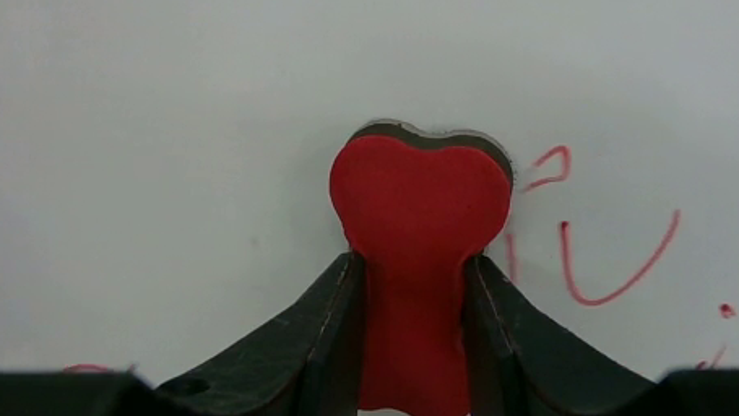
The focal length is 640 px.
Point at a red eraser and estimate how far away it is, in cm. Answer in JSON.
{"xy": [416, 200], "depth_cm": 13.4}
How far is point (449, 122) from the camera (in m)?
0.146
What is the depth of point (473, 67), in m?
0.142
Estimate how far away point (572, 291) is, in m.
0.166
